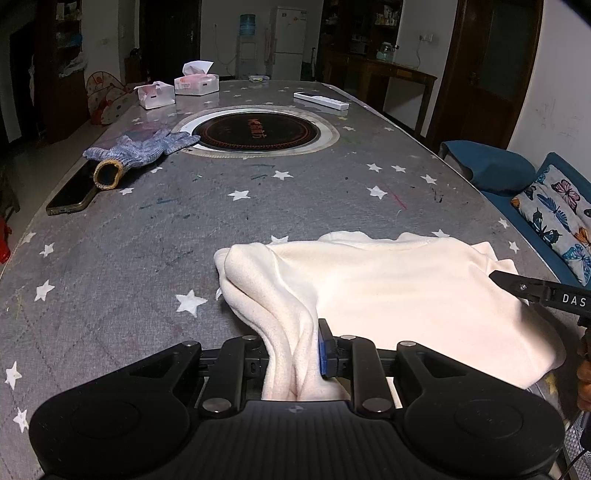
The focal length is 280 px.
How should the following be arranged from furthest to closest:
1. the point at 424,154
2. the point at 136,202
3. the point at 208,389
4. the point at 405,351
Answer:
the point at 424,154 > the point at 136,202 > the point at 405,351 > the point at 208,389

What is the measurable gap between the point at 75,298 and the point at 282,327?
18.7 centimetres

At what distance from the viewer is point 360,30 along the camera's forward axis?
297.9cm

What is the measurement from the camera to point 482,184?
101.1 cm

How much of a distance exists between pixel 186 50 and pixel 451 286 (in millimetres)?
4965

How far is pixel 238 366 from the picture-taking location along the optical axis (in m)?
0.081

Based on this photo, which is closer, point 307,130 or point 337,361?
point 337,361

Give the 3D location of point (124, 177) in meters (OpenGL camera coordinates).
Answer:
(-0.239, 0.114, -0.314)

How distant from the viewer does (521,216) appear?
3.289 ft

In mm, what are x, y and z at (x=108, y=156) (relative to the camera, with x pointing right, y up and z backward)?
(-259, 142, -293)

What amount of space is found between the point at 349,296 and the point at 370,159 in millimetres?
299

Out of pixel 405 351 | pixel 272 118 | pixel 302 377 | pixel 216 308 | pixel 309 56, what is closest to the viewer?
pixel 405 351

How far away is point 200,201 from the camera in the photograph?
0.919 feet

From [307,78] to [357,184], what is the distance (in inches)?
179.65

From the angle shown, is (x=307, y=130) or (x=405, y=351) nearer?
(x=405, y=351)

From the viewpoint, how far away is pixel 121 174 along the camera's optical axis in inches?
11.10

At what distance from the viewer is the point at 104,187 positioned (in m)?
0.284

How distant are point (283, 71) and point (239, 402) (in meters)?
4.709

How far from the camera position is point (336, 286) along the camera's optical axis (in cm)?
18.1

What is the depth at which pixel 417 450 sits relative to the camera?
43 mm

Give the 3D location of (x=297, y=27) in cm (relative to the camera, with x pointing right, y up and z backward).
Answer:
(0.9, 362.3, -314.4)

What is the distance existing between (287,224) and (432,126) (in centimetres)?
250.0
